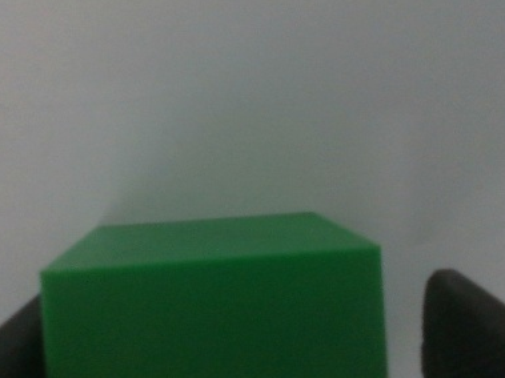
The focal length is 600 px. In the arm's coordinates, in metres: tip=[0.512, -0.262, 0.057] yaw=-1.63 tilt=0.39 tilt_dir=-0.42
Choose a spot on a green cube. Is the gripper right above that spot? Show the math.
Green cube: at (212, 317)
Going straight down, the gripper lands at: (259, 327)
Offset right in the picture ≈ -0.012 m
Offset up in the picture ≈ 0.008 m
Picture right, in the arm's axes = (cos(yaw), sin(yaw)) = (cos(-1.63), sin(-1.63)) = (-0.059, -0.998)
Picture up, in the arm's axes = (-sin(yaw), cos(yaw)) = (0.998, -0.059)
Move = offset right × picture right + offset up × picture up = -0.012 × (-0.059, -0.998) + 0.008 × (0.998, -0.059) = (0.009, 0.012) m
Goal = tip + move = (0.512, -0.262) + (0.009, 0.012) = (0.521, -0.250) m
Distance to move = √(0.009² + 0.012²) = 0.015 m
Lined up (within 0.02 m)? 0.015 < 0.02, so yes
